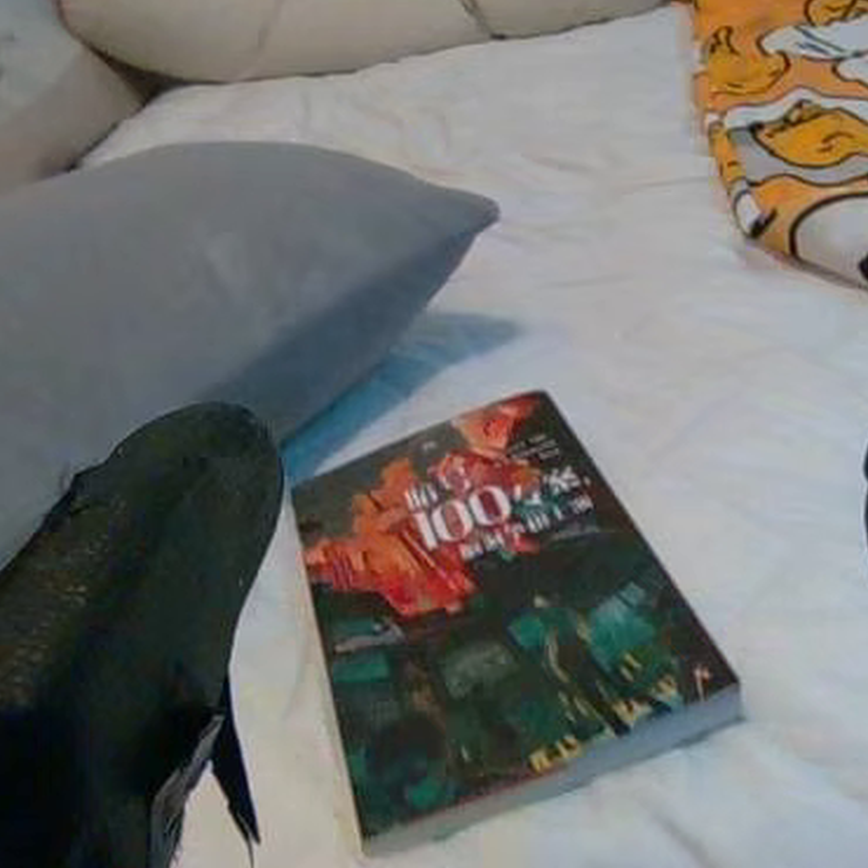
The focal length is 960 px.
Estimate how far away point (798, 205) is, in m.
0.591
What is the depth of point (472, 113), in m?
0.934
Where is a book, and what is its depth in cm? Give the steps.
Position in the image: (517, 651)
Endpoints: (328, 673), (647, 549)
Size in the image = √((647 - 328)² + (673 - 549)²) = 342 px
Real size ≈ 13.5 cm
Depth = focal length × real size / size in the image = 960 × 13.5 / 342 = 37.9 cm
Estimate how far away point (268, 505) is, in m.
0.099
